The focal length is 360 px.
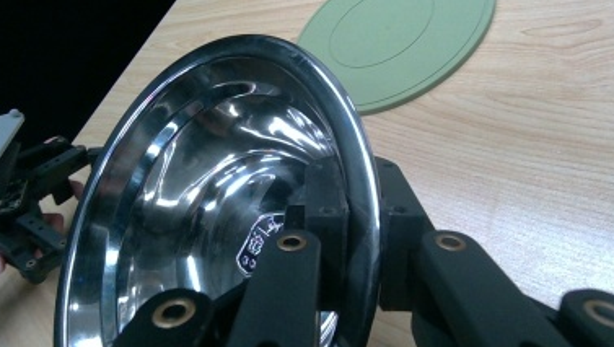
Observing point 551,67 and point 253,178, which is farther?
point 551,67

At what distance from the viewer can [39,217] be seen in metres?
0.29

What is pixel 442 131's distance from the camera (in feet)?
0.65

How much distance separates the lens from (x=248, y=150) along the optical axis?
0.15 metres

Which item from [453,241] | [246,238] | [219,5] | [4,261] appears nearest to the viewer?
[453,241]

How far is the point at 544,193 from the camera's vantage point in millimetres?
156

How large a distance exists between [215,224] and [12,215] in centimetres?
22.9

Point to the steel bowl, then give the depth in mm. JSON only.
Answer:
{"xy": [176, 183], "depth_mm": 159}

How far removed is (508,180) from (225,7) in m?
0.41

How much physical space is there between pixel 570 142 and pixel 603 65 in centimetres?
4.6

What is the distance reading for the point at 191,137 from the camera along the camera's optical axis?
0.506ft

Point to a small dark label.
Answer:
[256, 243]

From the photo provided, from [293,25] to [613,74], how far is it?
0.26 m

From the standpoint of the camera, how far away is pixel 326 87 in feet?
0.29

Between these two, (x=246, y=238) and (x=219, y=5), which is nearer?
(x=246, y=238)

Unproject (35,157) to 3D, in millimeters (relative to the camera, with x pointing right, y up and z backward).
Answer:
(-243, 15, -323)

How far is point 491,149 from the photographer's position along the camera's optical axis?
7.05 inches

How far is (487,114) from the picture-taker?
0.620 ft

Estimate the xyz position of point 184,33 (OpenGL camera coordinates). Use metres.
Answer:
(-0.164, 0.189, -0.476)
